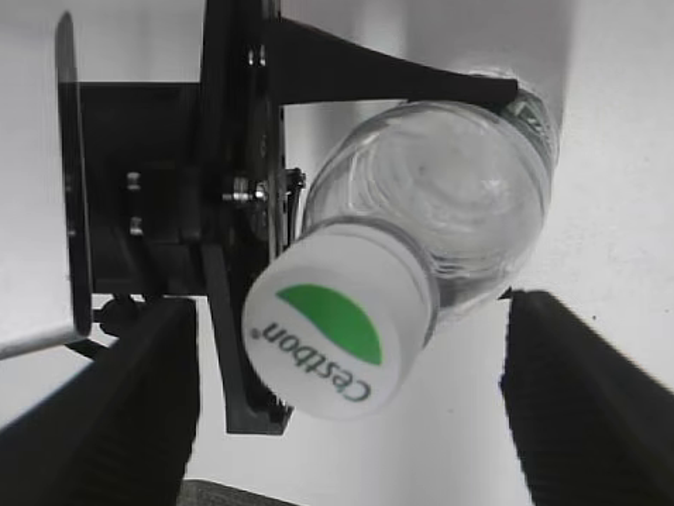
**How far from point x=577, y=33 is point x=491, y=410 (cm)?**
Approximately 17.6 centimeters.

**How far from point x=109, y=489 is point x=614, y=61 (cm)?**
Approximately 23.8 centimeters.

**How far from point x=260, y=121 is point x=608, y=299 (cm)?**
Approximately 17.4 centimeters.

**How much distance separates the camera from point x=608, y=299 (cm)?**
I'd say 29.2 centimeters.

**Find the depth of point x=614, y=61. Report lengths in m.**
0.256 meters.

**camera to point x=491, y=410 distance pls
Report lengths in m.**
I'd estimate 0.332 meters.

